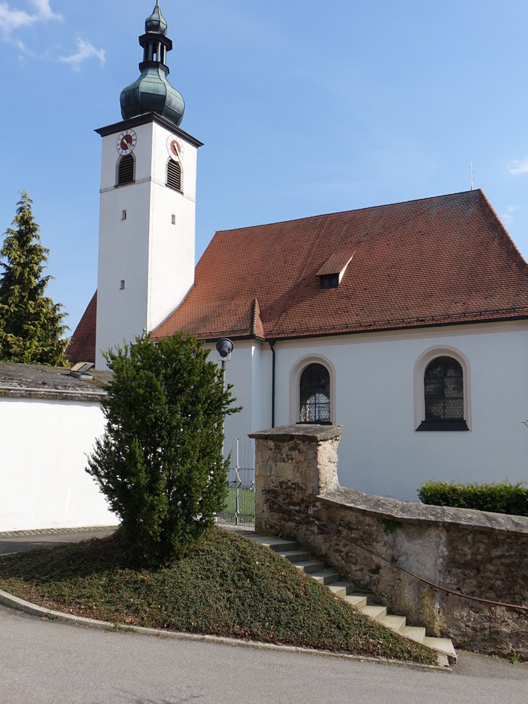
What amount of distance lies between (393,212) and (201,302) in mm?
7462

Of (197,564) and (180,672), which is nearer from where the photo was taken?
(180,672)

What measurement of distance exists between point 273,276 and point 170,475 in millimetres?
16090

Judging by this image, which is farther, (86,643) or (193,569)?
(193,569)

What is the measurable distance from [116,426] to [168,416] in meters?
0.88

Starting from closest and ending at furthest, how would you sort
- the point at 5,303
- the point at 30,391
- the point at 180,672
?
1. the point at 180,672
2. the point at 30,391
3. the point at 5,303

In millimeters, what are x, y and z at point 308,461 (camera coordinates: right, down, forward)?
(624, 1536, 9215)

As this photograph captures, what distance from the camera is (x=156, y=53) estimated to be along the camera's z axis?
2684 cm

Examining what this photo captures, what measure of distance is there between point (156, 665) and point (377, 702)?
74.2 inches

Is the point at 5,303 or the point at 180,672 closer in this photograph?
the point at 180,672

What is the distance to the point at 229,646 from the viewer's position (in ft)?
21.2

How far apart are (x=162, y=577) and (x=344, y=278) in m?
15.5

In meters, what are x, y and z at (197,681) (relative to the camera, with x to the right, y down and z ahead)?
(-0.55, 2.69, 5.30)

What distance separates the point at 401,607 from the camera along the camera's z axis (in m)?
8.11

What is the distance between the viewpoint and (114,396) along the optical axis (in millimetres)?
8178

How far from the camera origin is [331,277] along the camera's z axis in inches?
853

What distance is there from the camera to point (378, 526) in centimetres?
836

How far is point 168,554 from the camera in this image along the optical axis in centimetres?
767

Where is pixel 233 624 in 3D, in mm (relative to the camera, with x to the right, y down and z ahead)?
(-323, 2840, 6776)

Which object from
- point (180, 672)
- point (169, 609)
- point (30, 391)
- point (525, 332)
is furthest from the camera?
point (525, 332)

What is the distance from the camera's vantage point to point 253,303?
73.1 ft

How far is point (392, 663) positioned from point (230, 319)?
1623 cm

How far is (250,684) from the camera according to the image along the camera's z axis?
5.41 m
